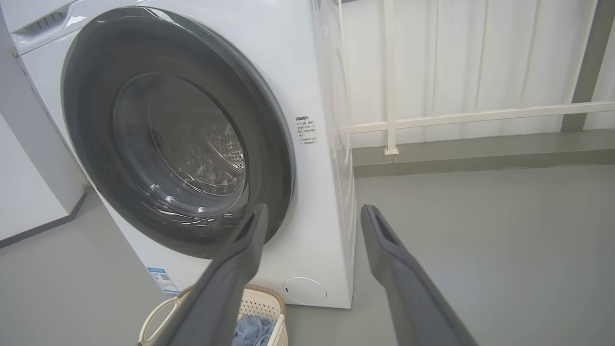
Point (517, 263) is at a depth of 632 mm.
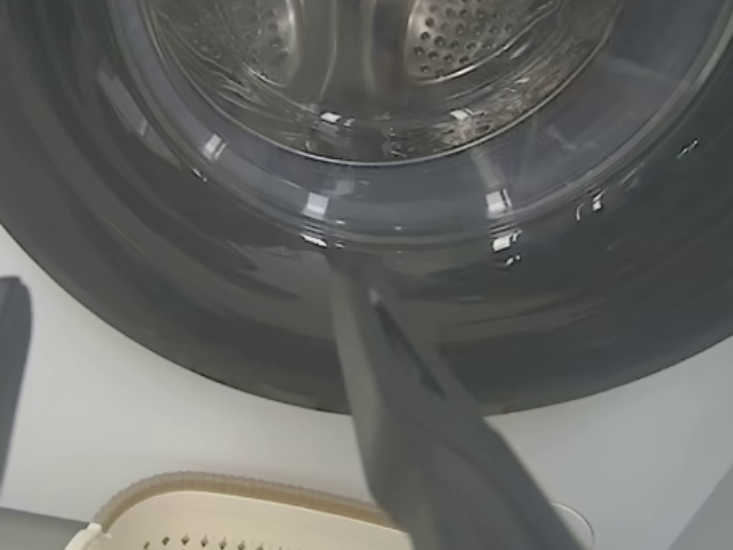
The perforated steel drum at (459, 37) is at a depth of 442 mm.
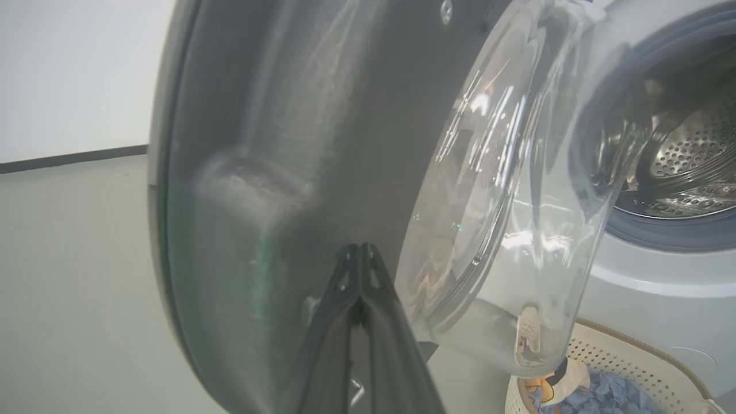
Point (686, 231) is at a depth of 411 mm.
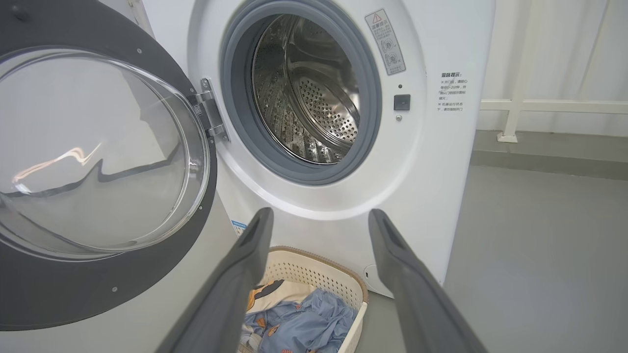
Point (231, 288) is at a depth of 71 mm.
